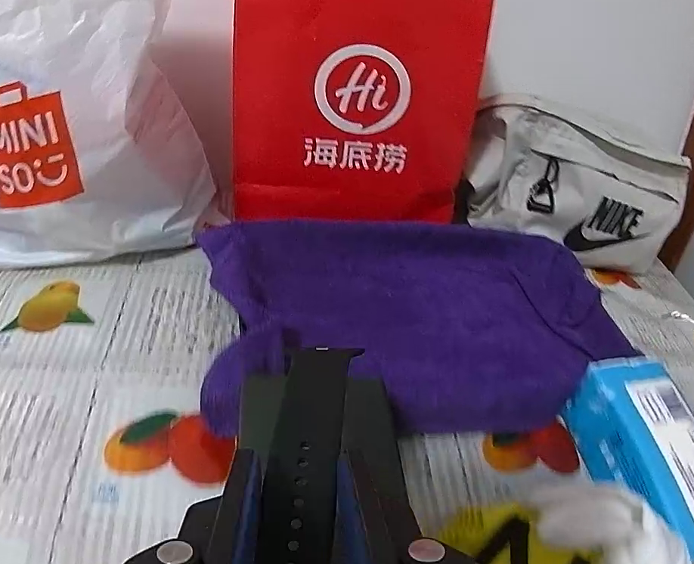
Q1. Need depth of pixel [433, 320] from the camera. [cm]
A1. 38.6 centimeters

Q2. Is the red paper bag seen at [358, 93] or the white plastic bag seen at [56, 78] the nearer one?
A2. the white plastic bag

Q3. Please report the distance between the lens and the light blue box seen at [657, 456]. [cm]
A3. 23.3 centimeters

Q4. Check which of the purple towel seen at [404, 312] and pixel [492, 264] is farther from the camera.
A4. pixel [492, 264]

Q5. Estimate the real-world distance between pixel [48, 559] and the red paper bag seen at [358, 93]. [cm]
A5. 41.9 centimeters

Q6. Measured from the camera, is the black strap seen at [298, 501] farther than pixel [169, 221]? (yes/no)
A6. no

